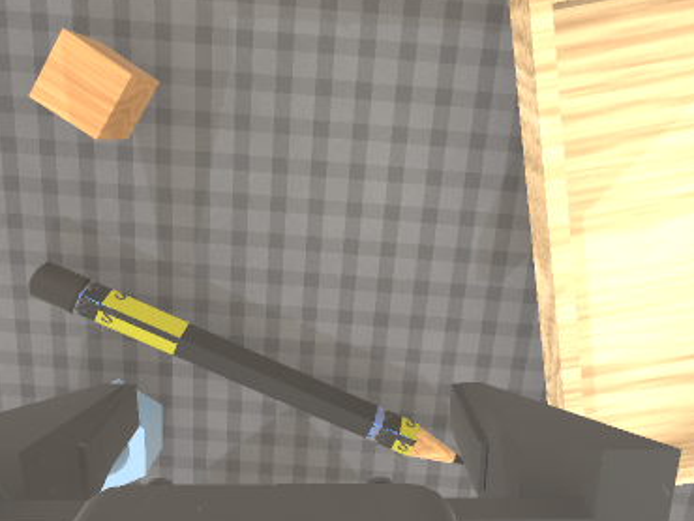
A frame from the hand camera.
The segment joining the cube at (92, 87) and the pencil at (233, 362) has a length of 8 centimetres.
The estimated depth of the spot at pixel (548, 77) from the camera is 12 centimetres.
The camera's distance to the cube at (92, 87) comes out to 12 centimetres.
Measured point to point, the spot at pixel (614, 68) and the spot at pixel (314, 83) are 8 centimetres apart.
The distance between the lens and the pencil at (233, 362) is 14 centimetres.
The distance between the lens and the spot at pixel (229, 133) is 14 centimetres.
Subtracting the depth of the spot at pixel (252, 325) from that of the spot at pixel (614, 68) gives -2 centimetres.
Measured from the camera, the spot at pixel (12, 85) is 13 centimetres away.
